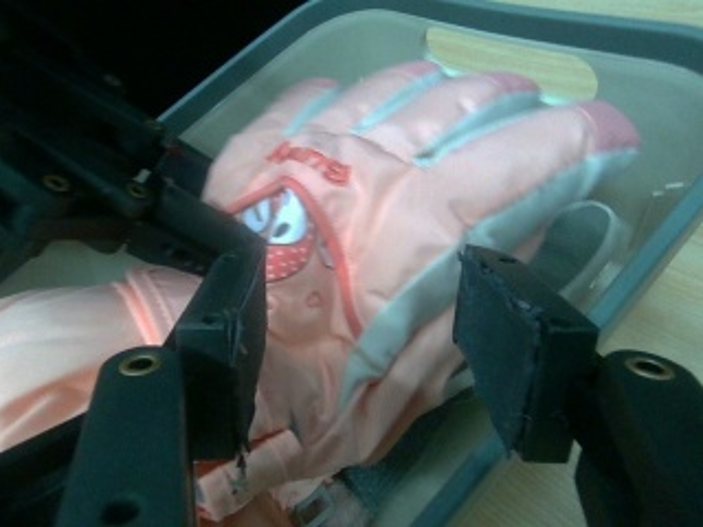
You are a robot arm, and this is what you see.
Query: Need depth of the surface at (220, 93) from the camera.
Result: 22.4 cm
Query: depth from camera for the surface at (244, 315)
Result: 7.5 cm
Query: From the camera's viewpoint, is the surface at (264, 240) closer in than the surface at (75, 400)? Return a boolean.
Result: false
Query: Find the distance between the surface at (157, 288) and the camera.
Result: 12.3 cm
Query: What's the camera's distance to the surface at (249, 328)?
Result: 7.8 cm
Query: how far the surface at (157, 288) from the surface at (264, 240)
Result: 3.1 cm
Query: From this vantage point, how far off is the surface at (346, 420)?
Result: 11.5 cm
